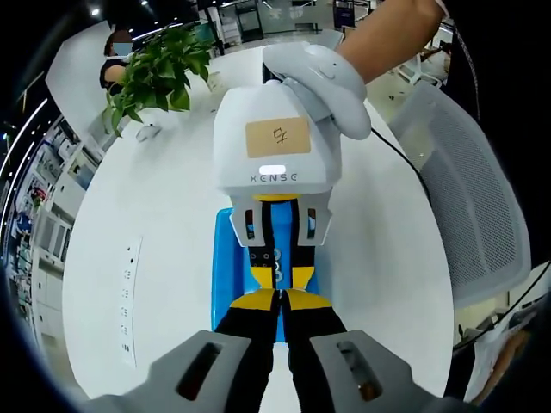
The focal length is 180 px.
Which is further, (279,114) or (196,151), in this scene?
(196,151)

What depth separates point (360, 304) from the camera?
201 millimetres

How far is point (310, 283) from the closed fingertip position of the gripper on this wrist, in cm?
8.4

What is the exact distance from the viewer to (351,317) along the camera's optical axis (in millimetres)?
195

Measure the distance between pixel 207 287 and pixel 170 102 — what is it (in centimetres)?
47.1

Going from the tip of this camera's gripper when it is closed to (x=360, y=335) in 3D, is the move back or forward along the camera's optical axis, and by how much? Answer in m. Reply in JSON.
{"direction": "back", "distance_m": 0.064}

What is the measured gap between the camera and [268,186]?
0.073 meters

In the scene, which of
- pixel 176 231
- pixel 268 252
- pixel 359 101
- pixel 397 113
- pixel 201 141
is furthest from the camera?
pixel 201 141

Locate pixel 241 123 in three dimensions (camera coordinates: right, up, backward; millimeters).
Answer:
(-16, 34, -68)

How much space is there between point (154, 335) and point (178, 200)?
271 mm

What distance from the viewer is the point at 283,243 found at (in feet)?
0.848

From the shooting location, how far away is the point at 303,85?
65 mm

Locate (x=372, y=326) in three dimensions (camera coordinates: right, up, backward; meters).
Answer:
(0.124, -0.161, -0.182)

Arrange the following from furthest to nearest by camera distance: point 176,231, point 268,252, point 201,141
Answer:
point 201,141, point 176,231, point 268,252

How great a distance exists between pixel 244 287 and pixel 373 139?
0.380 m

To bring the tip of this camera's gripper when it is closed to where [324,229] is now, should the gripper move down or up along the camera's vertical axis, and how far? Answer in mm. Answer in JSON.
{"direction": "up", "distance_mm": 39}

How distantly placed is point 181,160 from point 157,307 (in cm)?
33.9

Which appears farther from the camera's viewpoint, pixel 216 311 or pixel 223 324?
pixel 216 311

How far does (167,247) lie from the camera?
0.283 m

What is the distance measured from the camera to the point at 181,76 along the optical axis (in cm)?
34.6

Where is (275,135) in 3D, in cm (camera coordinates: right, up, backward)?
(-0.2, 2.8, -6.7)

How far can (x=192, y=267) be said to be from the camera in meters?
0.260

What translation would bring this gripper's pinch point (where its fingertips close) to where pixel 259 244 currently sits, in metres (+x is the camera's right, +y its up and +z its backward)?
(-0.022, 0.025, -0.043)

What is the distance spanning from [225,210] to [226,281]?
9.6cm

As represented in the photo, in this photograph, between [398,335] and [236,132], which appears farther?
[398,335]

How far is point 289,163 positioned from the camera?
6.9cm

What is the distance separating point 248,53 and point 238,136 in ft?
4.661
